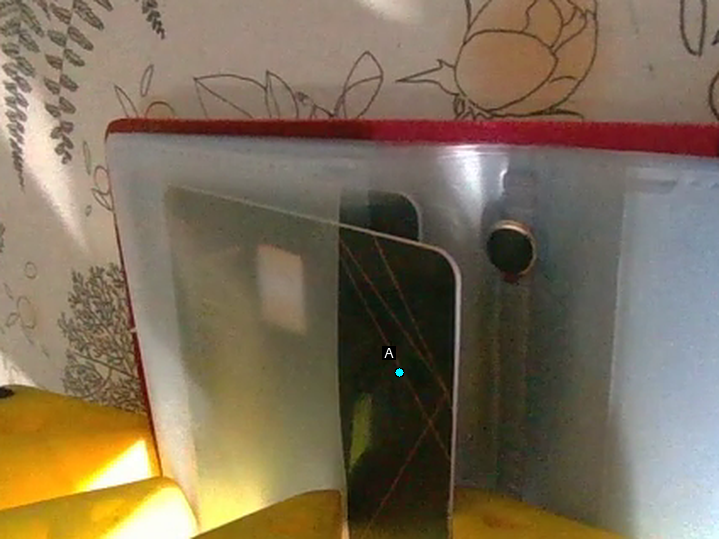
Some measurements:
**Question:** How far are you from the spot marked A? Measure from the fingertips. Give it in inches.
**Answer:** 1.0 in

